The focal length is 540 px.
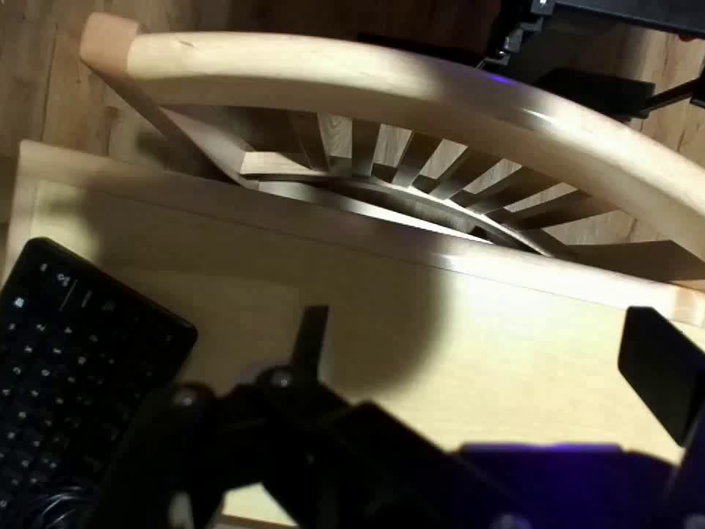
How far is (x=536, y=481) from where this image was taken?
87 millimetres

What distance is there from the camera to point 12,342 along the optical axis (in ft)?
1.302

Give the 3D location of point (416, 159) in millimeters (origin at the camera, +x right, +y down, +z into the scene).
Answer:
(54, -89, 452)

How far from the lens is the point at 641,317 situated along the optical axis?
145 mm

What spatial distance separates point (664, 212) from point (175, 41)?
0.304 meters

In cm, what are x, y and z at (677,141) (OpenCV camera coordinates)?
(73.0, -27.6, 118.4)

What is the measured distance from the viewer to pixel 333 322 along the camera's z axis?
1.388 ft

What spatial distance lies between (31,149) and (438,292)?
322 mm

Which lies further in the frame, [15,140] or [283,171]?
[15,140]

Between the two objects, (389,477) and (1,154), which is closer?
(389,477)

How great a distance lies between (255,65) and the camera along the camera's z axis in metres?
0.289

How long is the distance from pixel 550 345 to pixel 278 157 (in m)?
0.359

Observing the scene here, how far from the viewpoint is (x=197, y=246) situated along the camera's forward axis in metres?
0.415

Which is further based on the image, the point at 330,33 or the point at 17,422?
the point at 330,33

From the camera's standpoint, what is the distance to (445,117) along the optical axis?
31.4 centimetres

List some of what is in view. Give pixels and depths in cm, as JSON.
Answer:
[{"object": "keyboard", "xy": [39, 383], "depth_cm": 40.1}]

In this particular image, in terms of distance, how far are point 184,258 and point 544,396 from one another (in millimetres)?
301

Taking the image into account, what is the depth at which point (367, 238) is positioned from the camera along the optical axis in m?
0.415
